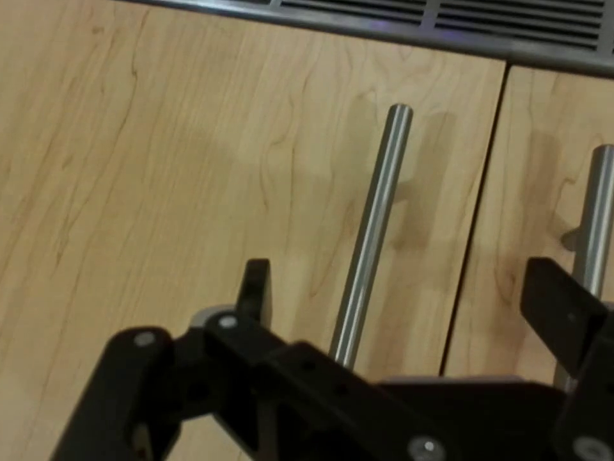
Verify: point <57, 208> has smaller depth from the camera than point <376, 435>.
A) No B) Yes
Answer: A)
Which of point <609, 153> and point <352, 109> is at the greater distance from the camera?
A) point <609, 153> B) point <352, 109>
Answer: B)
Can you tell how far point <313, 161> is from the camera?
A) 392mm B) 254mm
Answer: B)
